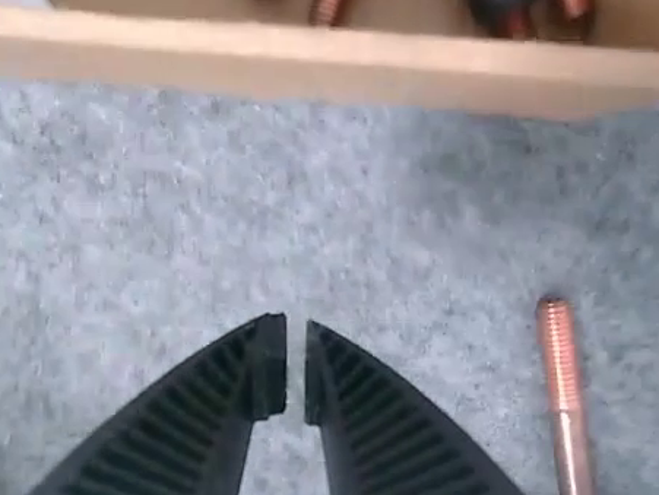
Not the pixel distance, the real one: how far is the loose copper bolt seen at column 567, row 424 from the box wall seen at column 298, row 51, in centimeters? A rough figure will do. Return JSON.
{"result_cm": 13}
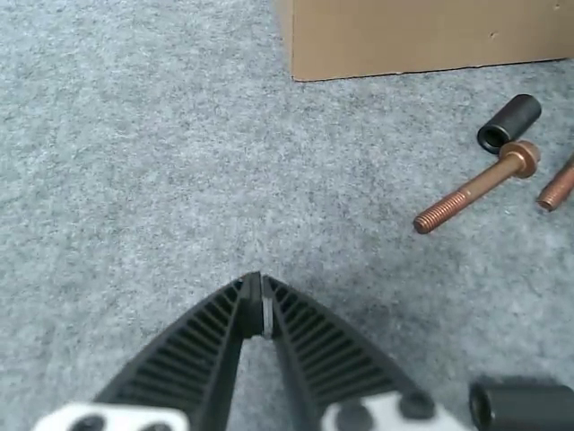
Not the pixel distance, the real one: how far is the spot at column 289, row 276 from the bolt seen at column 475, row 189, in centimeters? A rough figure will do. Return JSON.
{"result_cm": 10}
